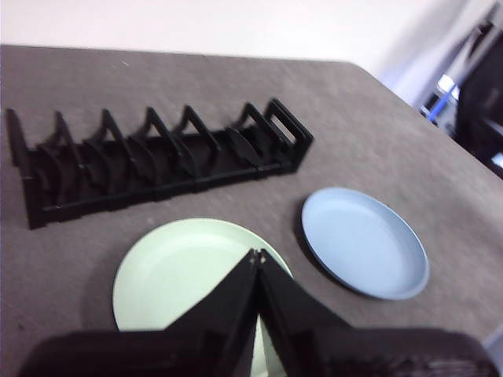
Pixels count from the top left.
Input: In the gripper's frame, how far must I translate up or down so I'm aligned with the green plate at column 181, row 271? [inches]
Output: It's 6.3 inches down in the gripper's frame.
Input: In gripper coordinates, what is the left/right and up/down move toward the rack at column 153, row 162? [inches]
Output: It's 5.6 inches to the left and 2.5 inches down.
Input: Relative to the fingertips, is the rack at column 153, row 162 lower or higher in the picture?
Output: In the picture, the rack at column 153, row 162 appears higher than the fingertips.
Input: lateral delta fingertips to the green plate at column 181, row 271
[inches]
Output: My estimate is 3.5 inches to the left.
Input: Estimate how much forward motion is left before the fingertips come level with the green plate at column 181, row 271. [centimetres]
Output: Close to 23.7 centimetres.
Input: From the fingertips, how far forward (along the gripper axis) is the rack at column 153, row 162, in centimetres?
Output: That'd be 35.5 centimetres.
